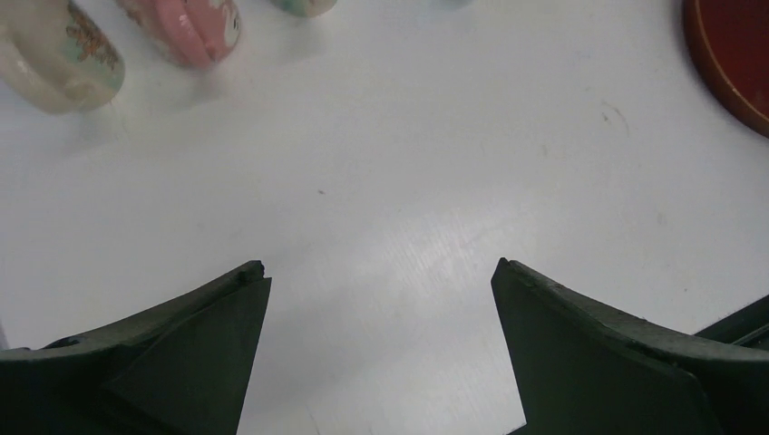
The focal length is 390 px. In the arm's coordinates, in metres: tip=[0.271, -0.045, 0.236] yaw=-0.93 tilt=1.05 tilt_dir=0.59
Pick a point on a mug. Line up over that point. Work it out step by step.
Mug: at (63, 68)
Where the gripper would land: (362, 287)
Offset right in the image ≈ -0.234 m
Offset up in the image ≈ 0.162 m
Image right, in the arm's axes = (cos(yaw), sin(yaw)) = (cos(-0.93), sin(-0.93)) = (0.598, -0.802)
Image up, in the arm's axes = (-sin(yaw), cos(yaw)) = (0.802, 0.598)
Move = offset right × image right + offset up × image up = -0.234 × (0.598, -0.802) + 0.162 × (0.802, 0.598) = (-0.010, 0.285) m
New position = tip + move = (0.271, -0.045) + (-0.010, 0.285) = (0.261, 0.240) m
Distance to move = √((-0.010)² + 0.285²) = 0.285 m
Lined up before moving (within 0.02 m)? 0.285 ≥ 0.02, so no
